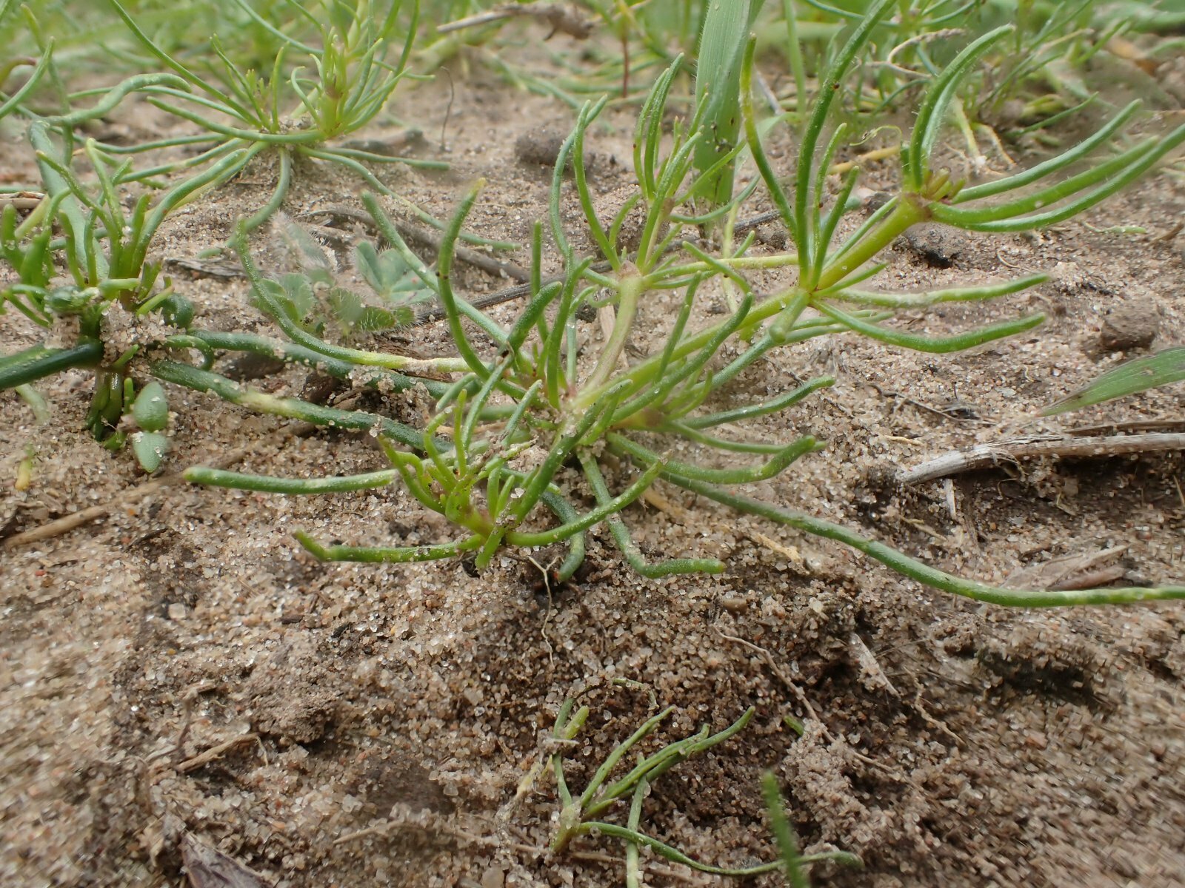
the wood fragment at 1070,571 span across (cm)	0.3
